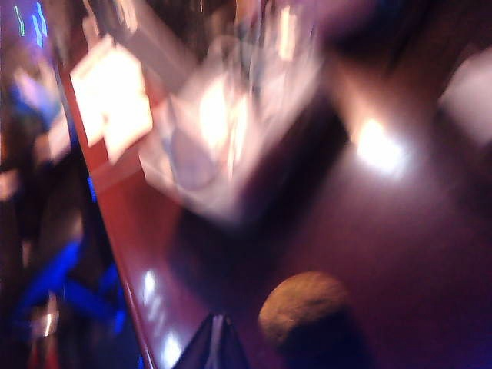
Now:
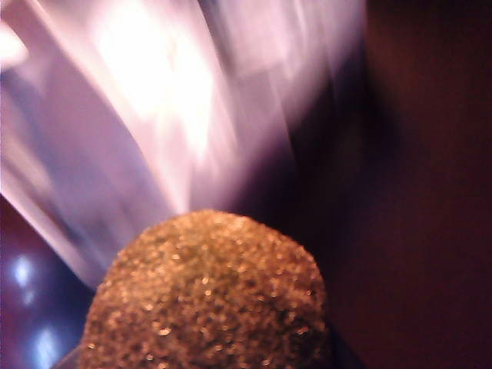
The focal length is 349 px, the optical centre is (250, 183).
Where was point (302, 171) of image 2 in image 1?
[306, 168]
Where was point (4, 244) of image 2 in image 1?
[158, 223]
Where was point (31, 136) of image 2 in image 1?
[175, 161]
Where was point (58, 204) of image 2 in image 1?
[186, 191]
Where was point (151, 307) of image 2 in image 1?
moved
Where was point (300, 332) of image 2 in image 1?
on the gripper
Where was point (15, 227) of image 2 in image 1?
[163, 215]
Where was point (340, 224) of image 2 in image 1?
[324, 192]
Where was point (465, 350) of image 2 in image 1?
[381, 244]
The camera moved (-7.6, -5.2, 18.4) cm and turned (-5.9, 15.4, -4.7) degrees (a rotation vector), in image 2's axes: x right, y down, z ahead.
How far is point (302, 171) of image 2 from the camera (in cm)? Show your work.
Same point in image 1: (306, 168)
Lens distortion: small
With the camera's turn undone = (306, 168) rotated by (5.9, -15.4, 4.7) degrees = (214, 133)
Shift in x = 214 - 302 = -88 px
Pixels from centre = 214 - 250 = -36 px
Depth = (focal length × move right - pixels from centre × move ahead) / shift = (349 × (-7.6) - (-36) × 18.4) / (-88) = (-2652.4 - (-662.4)) / (-88) = -1990 / (-88) = 22.6 cm
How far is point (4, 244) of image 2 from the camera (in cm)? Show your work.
Same point in image 1: (158, 223)
Lens distortion: small
With the camera's turn undone = (158, 223) rotated by (5.9, -15.4, 4.7) degrees = (46, 177)
Shift in y = 177 - 244 = -67 px
Pixels from centre = 177 - 183 = -6 px
Depth = (focal length × move down - pixels from centre × move ahead) / shift = (349 × (-5.2) - (-6) × 18.4) / (-67) = (-1814.8 - (-110.4)) / (-67) = -1704.4 / (-67) = 25.4 cm
